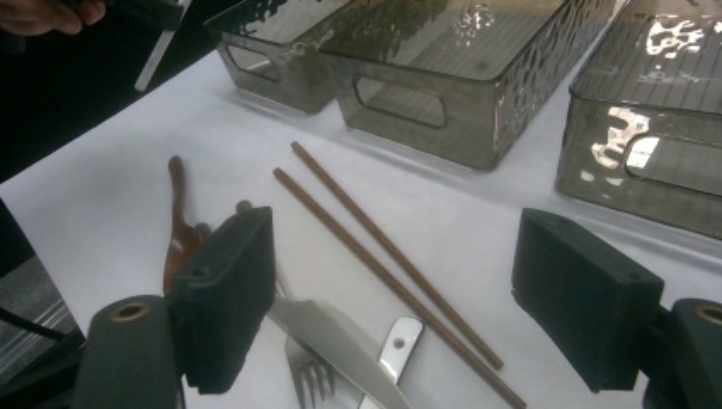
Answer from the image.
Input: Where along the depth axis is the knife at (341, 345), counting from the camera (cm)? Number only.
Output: 20.1
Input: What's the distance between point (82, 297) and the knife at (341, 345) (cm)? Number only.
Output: 22.4
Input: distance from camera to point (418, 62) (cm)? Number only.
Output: 39.3
